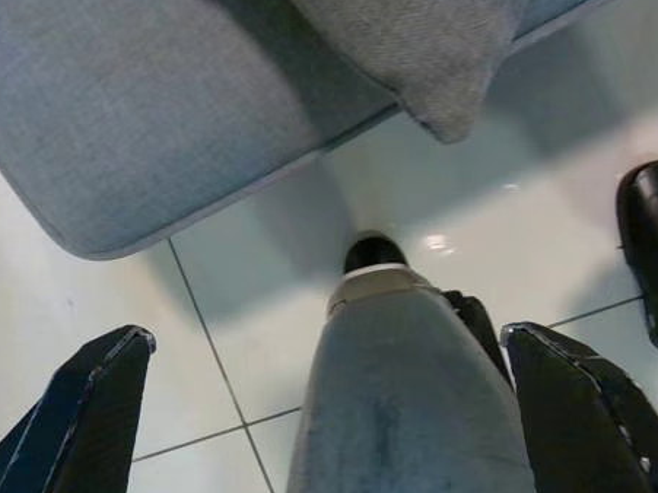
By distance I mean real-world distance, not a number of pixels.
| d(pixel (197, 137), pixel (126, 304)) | 46.0 cm |
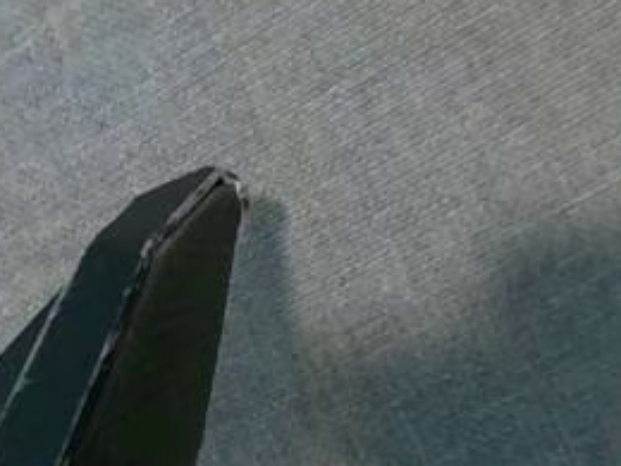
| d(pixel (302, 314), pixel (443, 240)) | 2.2 cm |
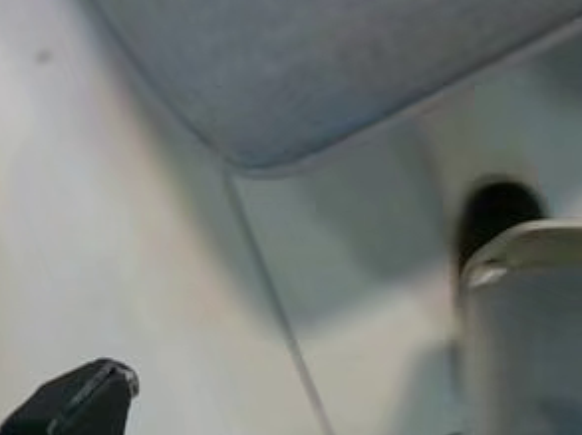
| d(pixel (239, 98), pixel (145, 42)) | 4.1 cm |
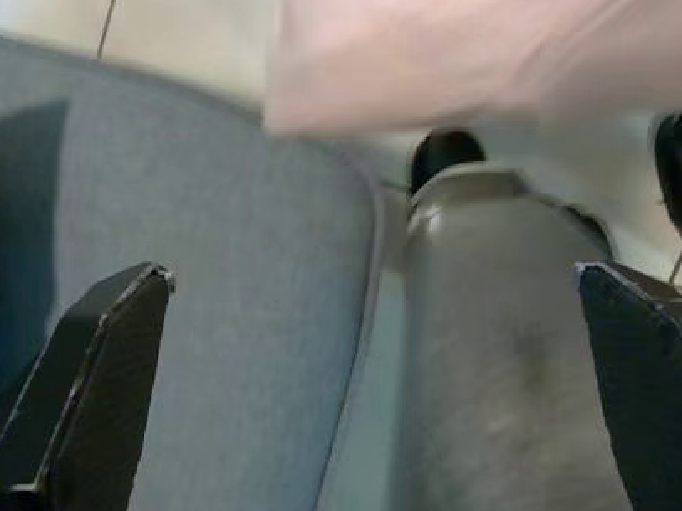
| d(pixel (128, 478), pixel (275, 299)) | 27.1 cm |
